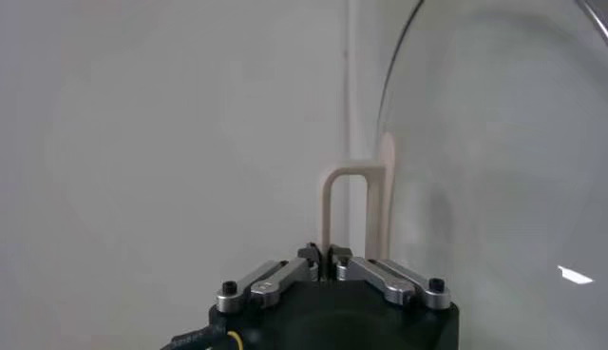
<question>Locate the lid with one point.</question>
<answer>[494, 144]</answer>
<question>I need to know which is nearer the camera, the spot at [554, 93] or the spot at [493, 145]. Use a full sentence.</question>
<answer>Between the spot at [554, 93] and the spot at [493, 145], the one that comes first in depth is the spot at [554, 93].</answer>
